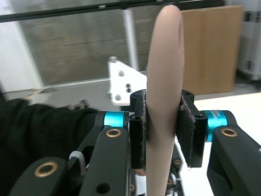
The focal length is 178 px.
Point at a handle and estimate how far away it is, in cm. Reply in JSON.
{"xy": [165, 82], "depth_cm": 8.4}
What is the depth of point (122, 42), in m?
2.524
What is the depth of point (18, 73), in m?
2.653
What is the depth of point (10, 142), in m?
0.332
